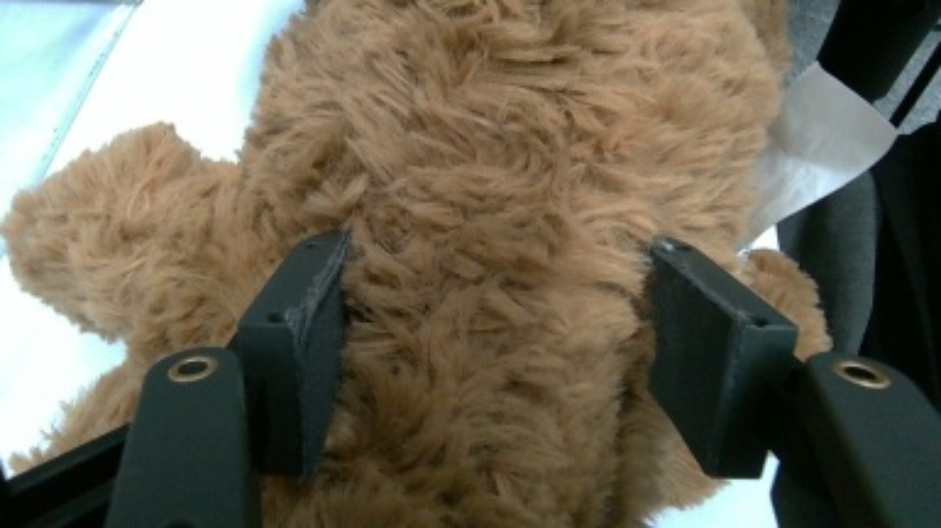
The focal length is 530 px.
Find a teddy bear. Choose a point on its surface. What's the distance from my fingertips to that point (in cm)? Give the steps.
Where the fingertips would meet: pixel (487, 270), depth: about 11.4 cm
Teddy bear: pixel (516, 111), depth: about 9.7 cm
Forward = object depth - fingertip depth = 9.7 - 11.4 = -1.7 cm
Right of the fingertips: about 0.4 cm
Down from the fingertips: about -3.0 cm
Straight-line distance = sqrt(forward^2 + right^2 + down^2) = sqrt((-1.7)^2 + 0.4^2 + (-3.0)^2) = 3.5 cm
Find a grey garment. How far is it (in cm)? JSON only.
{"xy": [829, 233], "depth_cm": 28.8}
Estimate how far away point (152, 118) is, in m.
0.240
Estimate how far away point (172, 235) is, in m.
0.113
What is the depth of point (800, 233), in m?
0.297
